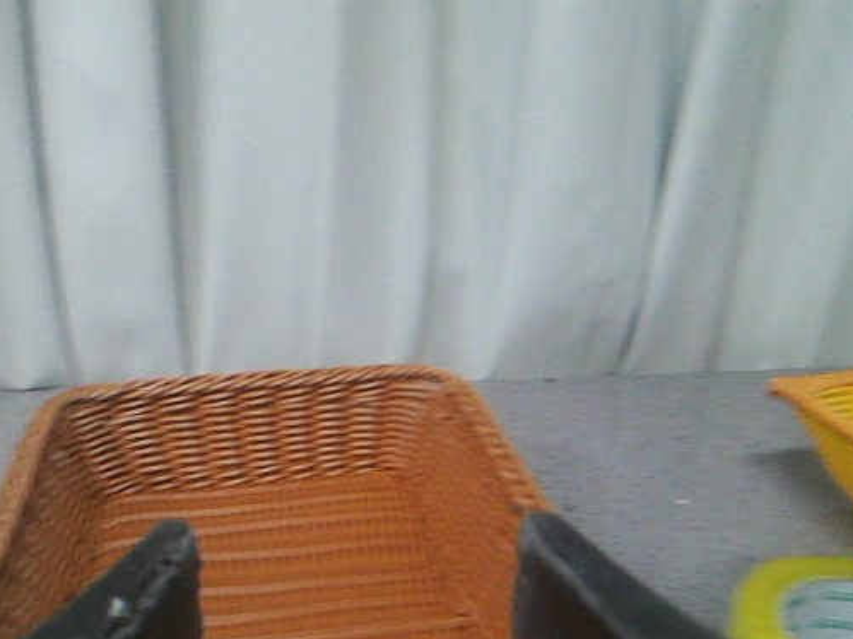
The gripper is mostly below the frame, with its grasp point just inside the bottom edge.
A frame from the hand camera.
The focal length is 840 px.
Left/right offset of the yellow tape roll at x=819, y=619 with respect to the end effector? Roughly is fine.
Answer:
21 cm to the right, approximately.
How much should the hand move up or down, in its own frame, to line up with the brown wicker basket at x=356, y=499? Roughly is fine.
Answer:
You'd move 16 cm down.
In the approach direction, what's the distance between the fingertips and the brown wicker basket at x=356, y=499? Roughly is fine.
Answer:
Approximately 32 cm.
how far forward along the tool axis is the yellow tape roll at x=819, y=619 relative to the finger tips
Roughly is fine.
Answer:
Roughly 22 cm ahead of the tips.
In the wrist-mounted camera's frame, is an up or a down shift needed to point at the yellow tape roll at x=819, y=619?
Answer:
Down, in the camera frame.
